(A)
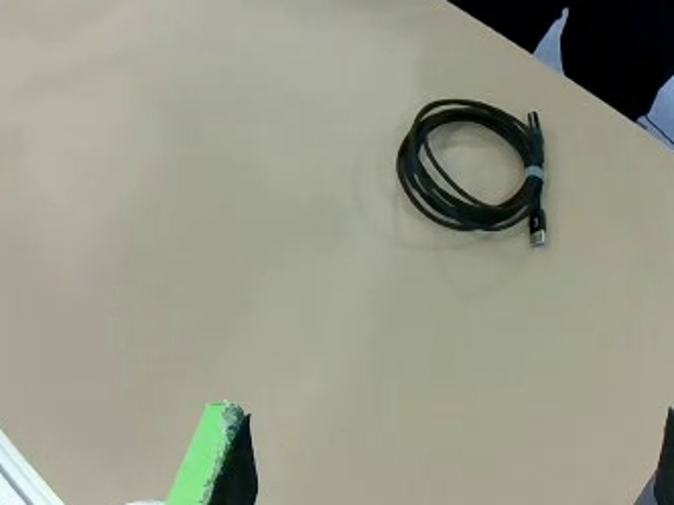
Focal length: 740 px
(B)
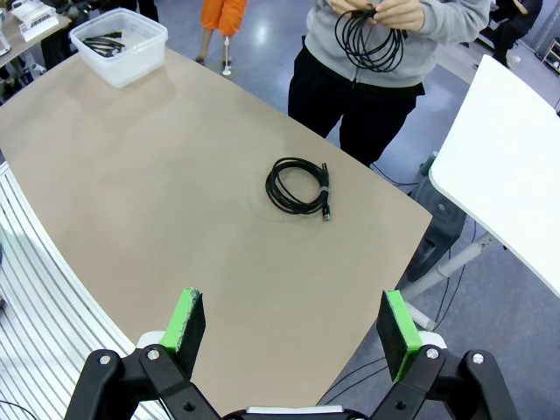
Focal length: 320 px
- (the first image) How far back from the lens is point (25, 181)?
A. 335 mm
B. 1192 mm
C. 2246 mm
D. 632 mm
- D
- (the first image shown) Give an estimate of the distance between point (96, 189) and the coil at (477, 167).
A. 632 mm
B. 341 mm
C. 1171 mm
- B
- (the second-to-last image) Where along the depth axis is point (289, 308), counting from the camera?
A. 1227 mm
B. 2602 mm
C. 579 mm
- C
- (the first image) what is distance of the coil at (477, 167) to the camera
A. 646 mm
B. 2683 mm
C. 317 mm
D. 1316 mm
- A
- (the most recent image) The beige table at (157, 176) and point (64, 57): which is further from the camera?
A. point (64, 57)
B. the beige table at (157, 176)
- A
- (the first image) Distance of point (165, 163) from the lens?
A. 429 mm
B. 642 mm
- B
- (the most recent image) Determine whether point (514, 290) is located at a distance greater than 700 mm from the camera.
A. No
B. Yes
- B
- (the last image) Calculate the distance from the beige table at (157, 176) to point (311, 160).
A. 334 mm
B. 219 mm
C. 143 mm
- A
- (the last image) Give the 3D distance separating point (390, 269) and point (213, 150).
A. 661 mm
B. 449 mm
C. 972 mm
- B
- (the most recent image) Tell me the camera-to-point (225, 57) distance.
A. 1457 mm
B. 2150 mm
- B
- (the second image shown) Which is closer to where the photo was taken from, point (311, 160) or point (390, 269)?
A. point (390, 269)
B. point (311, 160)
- A
